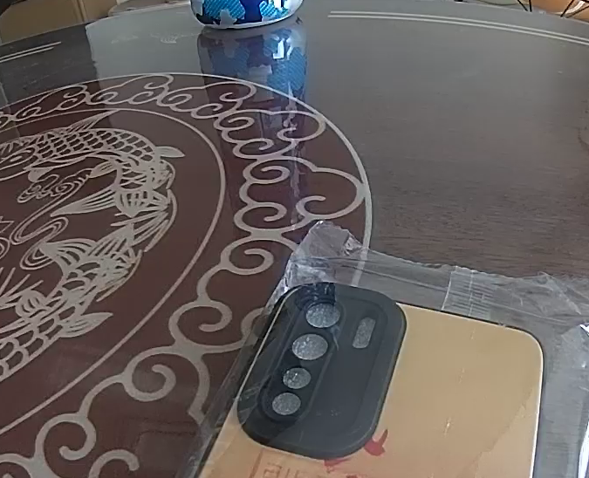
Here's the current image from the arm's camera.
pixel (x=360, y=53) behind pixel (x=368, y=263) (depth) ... 166 millimeters
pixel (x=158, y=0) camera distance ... 2575 millimeters
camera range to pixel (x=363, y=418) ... 114 millimeters
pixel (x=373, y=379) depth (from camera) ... 122 millimeters
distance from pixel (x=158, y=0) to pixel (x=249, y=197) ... 2775 millimeters
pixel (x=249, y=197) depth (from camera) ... 209 millimeters
